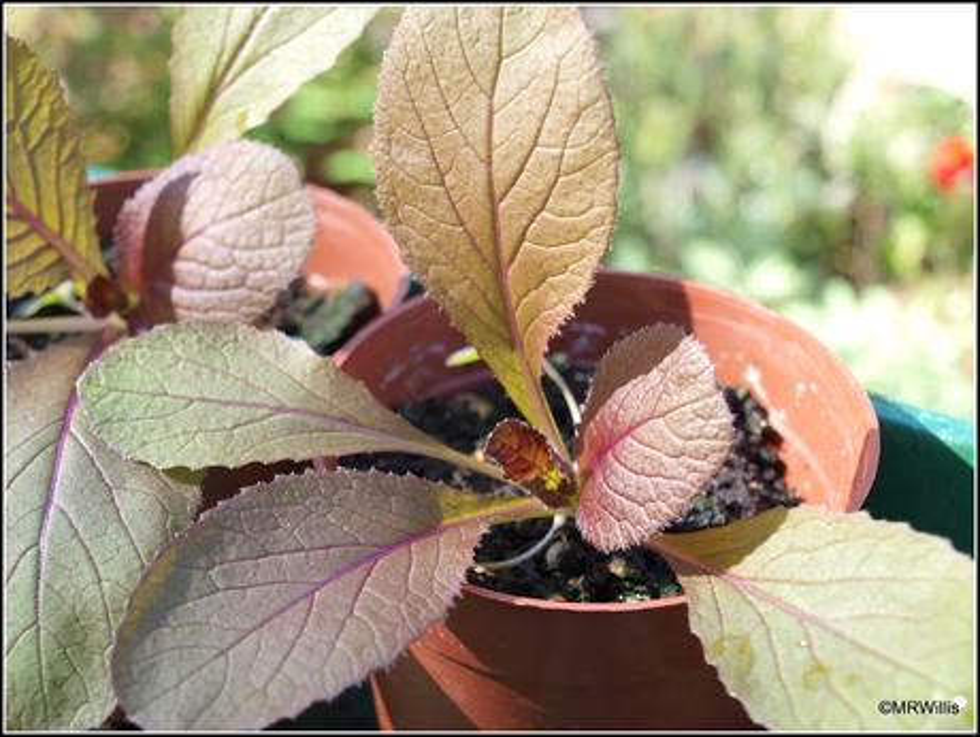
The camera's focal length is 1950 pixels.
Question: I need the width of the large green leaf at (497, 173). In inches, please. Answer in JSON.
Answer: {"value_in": 1.4}

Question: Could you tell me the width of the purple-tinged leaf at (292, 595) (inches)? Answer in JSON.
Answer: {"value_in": 1.2}

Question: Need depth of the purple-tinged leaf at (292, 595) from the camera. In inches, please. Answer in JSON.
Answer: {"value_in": 10.8}

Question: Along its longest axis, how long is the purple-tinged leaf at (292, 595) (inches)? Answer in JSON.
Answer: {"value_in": 2.5}

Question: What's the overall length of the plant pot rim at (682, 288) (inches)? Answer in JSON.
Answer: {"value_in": 3.7}

